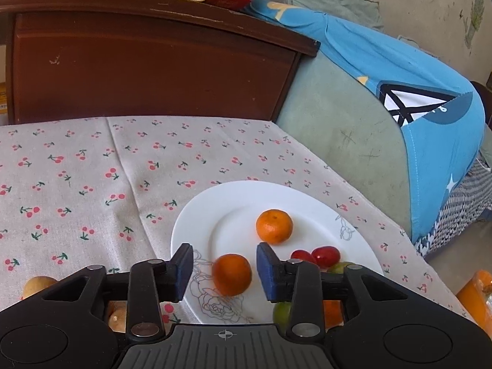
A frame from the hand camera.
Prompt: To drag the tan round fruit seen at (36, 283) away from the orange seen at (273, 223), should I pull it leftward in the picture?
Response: Yes.

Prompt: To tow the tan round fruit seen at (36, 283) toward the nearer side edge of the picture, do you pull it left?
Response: Yes.

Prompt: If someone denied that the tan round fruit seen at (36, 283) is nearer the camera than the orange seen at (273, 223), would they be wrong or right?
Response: Wrong.

